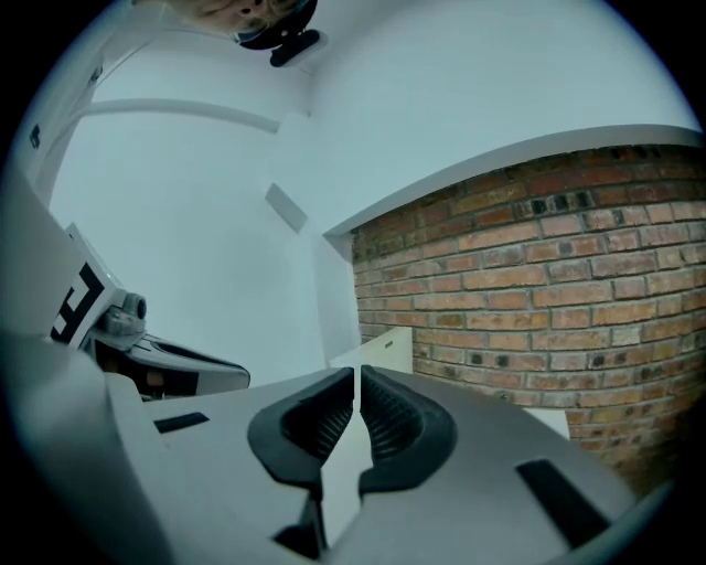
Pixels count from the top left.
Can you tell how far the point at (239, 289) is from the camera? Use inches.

25.6

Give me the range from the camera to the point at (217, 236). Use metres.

0.611

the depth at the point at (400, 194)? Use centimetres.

49.3

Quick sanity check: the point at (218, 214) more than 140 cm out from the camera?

nope

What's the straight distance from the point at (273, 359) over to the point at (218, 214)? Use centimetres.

72.4

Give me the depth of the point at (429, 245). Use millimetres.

564

